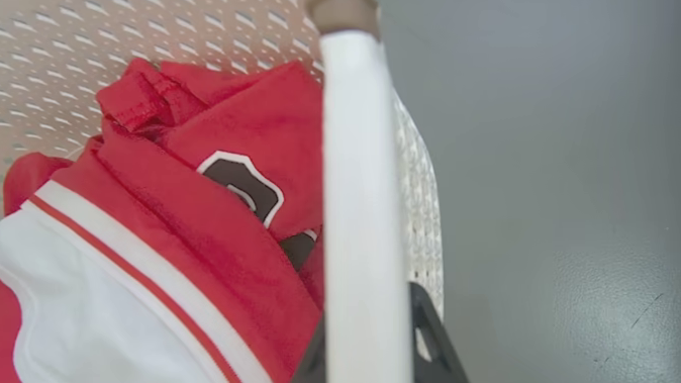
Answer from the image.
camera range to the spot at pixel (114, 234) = 17 centimetres
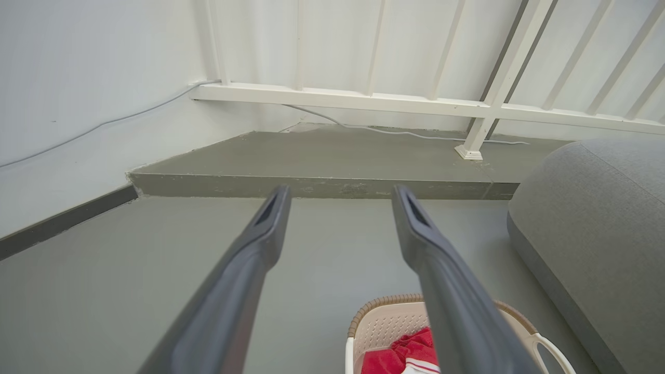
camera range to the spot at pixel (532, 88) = 91 centimetres
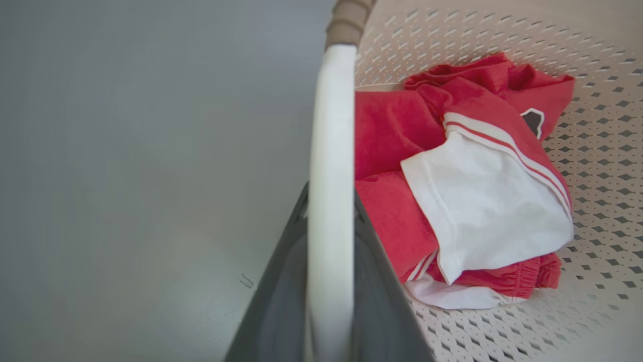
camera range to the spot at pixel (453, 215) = 17 centimetres
